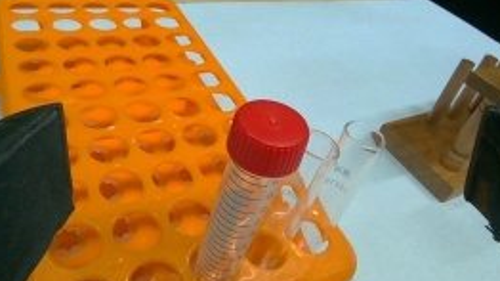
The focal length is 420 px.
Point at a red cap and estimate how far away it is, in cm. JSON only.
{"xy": [266, 142], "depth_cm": 10.1}
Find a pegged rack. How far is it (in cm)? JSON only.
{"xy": [430, 138], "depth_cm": 31.0}
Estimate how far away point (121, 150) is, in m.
0.192
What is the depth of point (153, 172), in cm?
18.6
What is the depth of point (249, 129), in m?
0.105
